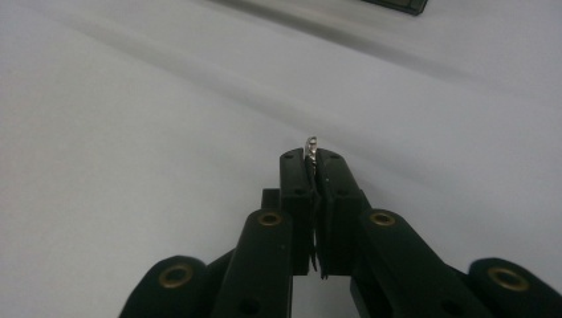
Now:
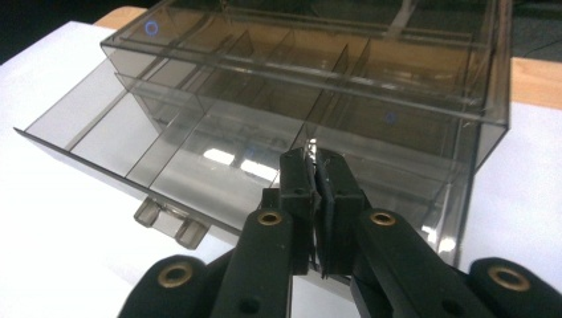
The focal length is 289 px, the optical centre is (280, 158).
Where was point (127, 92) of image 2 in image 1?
out of view
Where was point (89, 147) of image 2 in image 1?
out of view
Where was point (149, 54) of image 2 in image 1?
out of view
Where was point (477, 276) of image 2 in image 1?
on the gripper
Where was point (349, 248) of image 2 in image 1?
on the gripper
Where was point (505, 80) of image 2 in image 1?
out of view
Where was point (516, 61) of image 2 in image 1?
out of view
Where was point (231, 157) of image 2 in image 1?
out of view
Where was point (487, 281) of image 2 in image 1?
on the gripper
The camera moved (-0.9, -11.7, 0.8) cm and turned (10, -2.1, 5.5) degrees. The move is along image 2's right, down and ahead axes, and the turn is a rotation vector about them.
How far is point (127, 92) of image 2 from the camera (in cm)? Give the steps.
Match in image 1: out of view, so can't triangulate
Depth by eye ≈ 21.0 cm
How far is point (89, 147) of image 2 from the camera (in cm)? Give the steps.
Match in image 1: out of view, so can't triangulate
Depth by eye ≈ 19.1 cm
